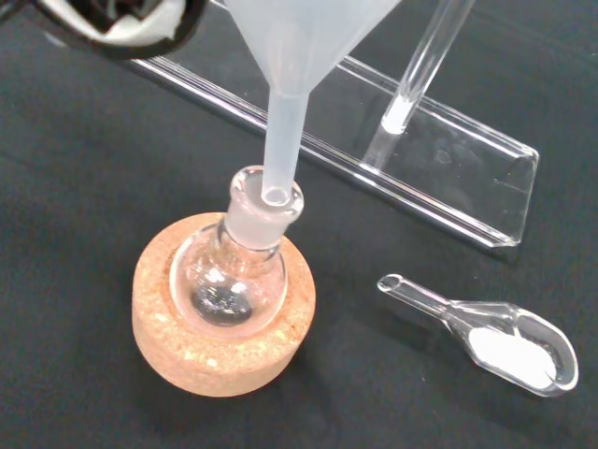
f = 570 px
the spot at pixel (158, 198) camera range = 29.7cm
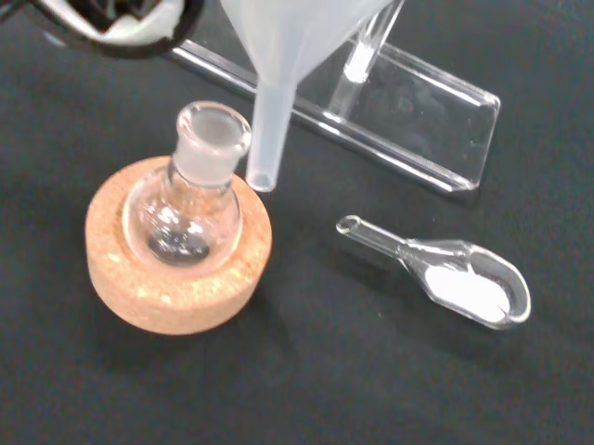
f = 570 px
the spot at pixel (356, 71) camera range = 36.3cm
